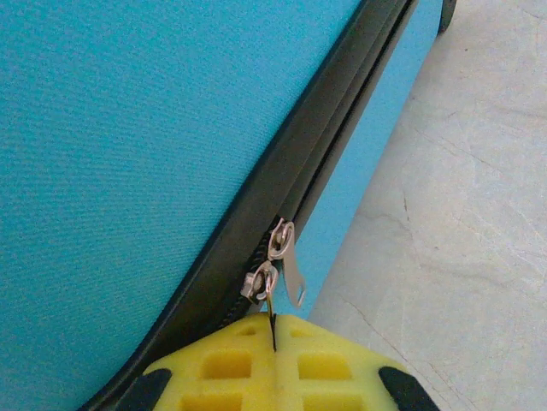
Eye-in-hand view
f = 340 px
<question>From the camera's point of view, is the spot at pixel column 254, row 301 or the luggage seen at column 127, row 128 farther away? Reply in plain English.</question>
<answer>Measured from the camera, the farther of the luggage seen at column 127, row 128 and the spot at pixel column 254, row 301 is the spot at pixel column 254, row 301.</answer>
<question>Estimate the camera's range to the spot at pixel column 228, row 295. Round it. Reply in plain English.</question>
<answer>The distance from the camera to the spot at pixel column 228, row 295 is 9 cm.</answer>
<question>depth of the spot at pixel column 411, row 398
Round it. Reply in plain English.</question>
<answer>The spot at pixel column 411, row 398 has a depth from the camera of 5 cm.</answer>
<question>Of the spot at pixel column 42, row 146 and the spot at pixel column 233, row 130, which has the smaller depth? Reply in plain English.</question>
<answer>Measured from the camera, the closer of the spot at pixel column 42, row 146 and the spot at pixel column 233, row 130 is the spot at pixel column 42, row 146.</answer>
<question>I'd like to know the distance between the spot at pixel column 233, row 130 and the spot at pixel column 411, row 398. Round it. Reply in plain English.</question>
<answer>A string stretched from the spot at pixel column 233, row 130 to the spot at pixel column 411, row 398 would measure 6 cm.</answer>
